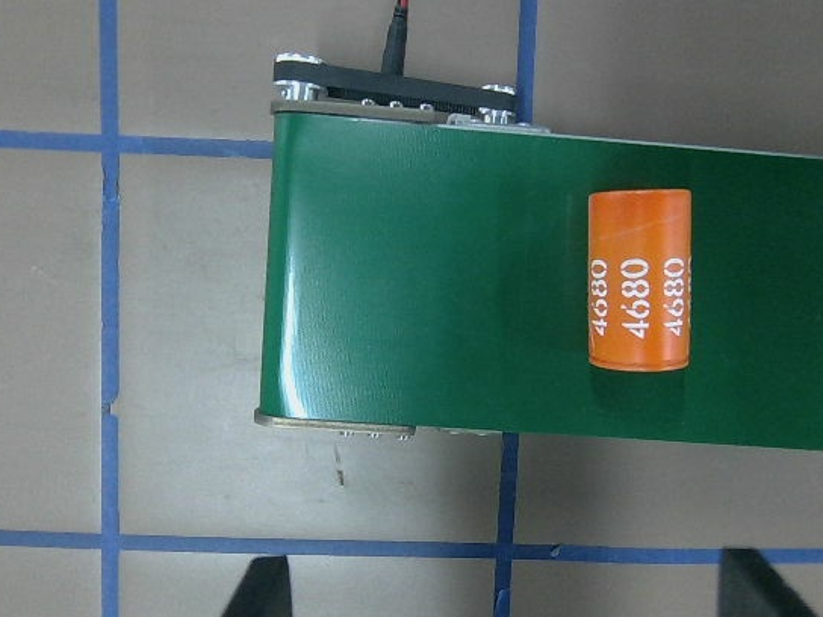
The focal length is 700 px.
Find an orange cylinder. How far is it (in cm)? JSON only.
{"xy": [640, 229], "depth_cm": 30.4}
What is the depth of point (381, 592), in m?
0.435
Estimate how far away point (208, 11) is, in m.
0.398
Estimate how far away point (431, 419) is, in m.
0.348
